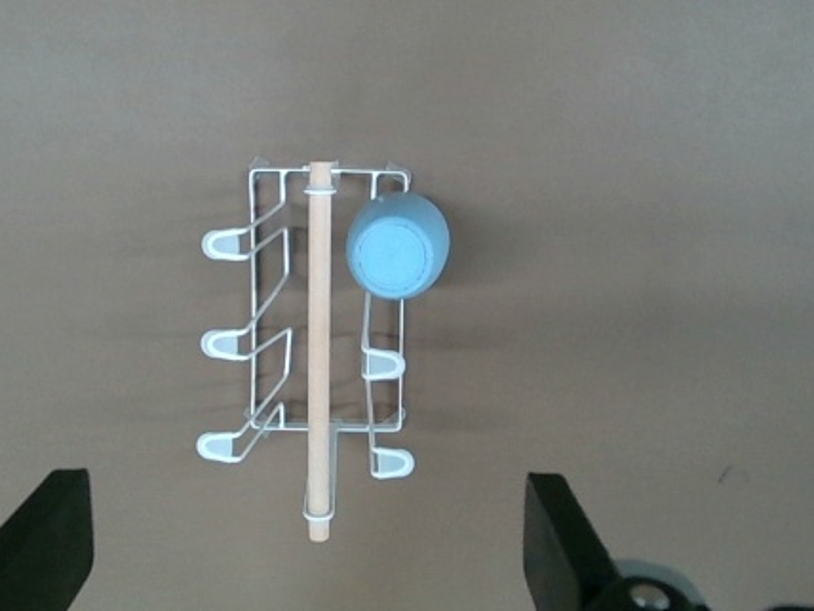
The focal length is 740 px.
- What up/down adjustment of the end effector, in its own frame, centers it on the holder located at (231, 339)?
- 3.4 cm down.
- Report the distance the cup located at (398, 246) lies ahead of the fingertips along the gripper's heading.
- 31.1 cm.
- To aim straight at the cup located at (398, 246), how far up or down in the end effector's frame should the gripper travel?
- 3.0 cm up.
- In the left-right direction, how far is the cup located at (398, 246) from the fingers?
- 3.8 cm right.
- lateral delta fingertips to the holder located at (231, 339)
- 7.2 cm left.
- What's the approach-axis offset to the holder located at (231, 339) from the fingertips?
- 32.5 cm.
